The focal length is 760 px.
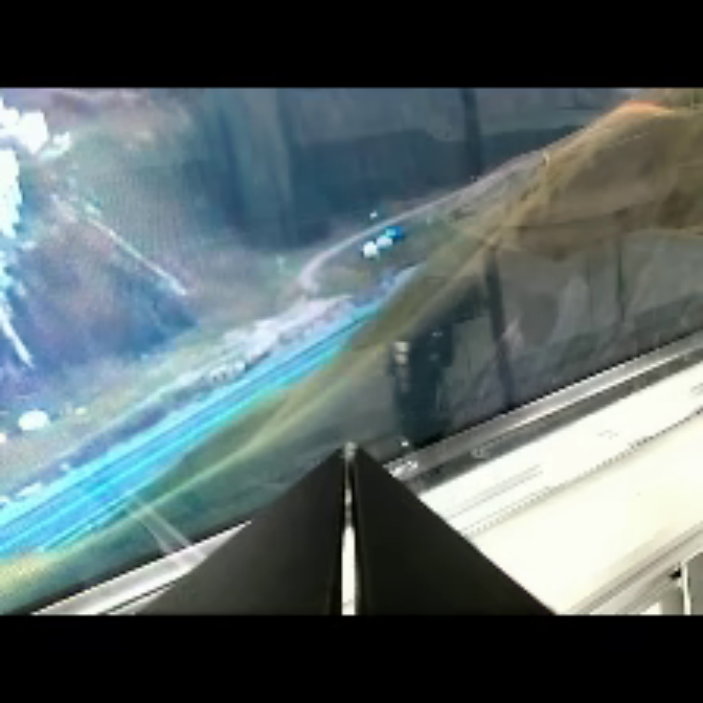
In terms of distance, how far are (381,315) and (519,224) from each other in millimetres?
107

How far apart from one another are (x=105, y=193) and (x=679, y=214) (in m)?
0.383

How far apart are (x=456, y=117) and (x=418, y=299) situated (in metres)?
0.096

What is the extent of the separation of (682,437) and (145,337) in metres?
0.395

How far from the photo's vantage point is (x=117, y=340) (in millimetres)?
306

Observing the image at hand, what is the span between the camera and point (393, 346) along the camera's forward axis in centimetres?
38.4

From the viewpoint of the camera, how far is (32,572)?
30.2cm

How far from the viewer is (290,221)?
34.1 centimetres

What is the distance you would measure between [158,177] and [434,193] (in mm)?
147

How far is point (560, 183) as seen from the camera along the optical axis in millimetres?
436

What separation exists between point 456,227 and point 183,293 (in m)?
0.157

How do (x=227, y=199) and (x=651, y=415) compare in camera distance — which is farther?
(x=651, y=415)

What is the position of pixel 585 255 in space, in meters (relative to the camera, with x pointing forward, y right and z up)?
(0.455, 0.155, 0.065)

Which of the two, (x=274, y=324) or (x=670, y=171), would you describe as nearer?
(x=274, y=324)

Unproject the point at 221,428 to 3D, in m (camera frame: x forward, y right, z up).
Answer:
(0.336, -0.048, -0.029)

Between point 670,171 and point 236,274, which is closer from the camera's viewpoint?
point 236,274

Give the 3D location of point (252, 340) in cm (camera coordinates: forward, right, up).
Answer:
(33.9, -3.4, 1.0)

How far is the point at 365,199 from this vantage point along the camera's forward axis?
1.189ft

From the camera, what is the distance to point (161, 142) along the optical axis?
0.989ft

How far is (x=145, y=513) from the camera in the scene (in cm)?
32.2

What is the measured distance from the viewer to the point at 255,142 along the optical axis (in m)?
0.320
